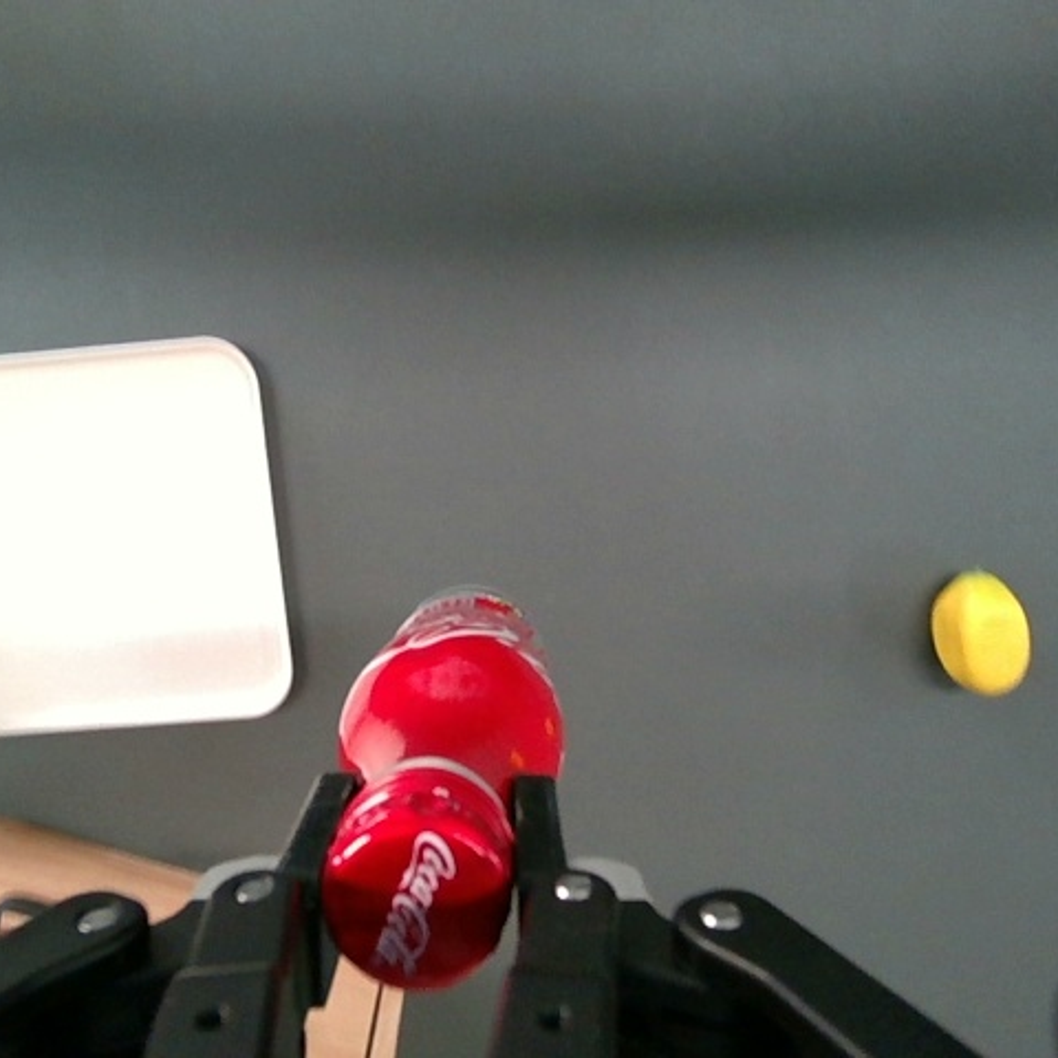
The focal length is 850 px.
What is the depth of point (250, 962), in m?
0.098
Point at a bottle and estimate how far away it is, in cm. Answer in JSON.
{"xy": [450, 715], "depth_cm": 16.2}
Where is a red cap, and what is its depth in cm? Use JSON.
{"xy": [415, 887], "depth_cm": 11.9}
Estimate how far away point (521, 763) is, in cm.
16.0
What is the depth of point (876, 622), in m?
0.609
